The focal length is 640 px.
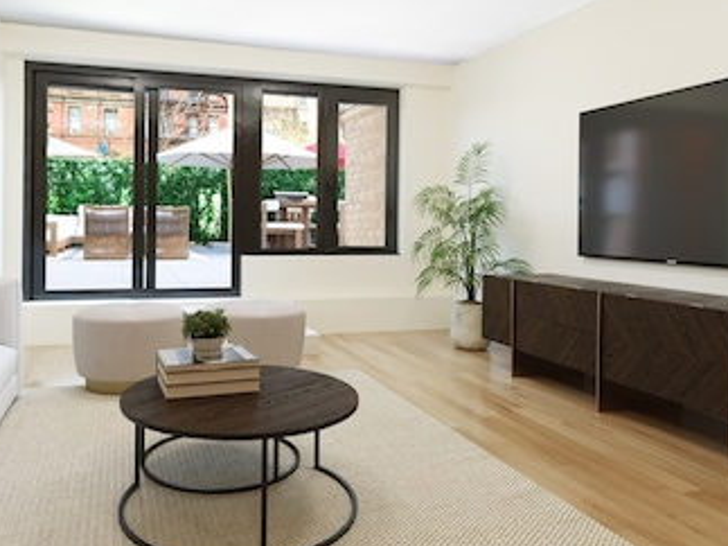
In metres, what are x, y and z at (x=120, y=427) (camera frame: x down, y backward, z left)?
(0.79, -3.31, 1.27)

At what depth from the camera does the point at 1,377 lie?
3107mm

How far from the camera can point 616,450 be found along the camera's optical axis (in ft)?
10.7

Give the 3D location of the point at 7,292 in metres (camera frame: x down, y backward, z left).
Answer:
(0.10, -3.48, 2.00)

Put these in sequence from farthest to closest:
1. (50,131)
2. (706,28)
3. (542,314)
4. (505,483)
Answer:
(50,131) > (542,314) > (706,28) > (505,483)

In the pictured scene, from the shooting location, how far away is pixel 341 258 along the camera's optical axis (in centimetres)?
627

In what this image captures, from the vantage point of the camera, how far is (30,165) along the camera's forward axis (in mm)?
5324

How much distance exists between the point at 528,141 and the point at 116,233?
3.68 m

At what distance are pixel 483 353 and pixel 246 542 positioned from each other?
139 inches

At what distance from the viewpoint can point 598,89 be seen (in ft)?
14.8

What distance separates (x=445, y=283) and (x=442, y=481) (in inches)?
132

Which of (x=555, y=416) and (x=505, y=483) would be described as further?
(x=555, y=416)

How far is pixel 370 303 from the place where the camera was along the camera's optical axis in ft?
20.3

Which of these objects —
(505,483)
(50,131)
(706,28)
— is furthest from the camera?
(50,131)

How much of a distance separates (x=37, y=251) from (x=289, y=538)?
4.21m

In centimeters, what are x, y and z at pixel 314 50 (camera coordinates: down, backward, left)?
(-207, -580, 47)

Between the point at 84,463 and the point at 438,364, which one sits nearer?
the point at 84,463

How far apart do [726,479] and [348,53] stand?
4.49 m

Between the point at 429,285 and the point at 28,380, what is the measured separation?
11.9 feet

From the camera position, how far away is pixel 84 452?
295 cm

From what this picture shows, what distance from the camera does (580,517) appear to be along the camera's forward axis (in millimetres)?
2492

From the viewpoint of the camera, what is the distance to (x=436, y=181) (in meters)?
6.53

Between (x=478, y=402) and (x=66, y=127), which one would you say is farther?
(x=66, y=127)
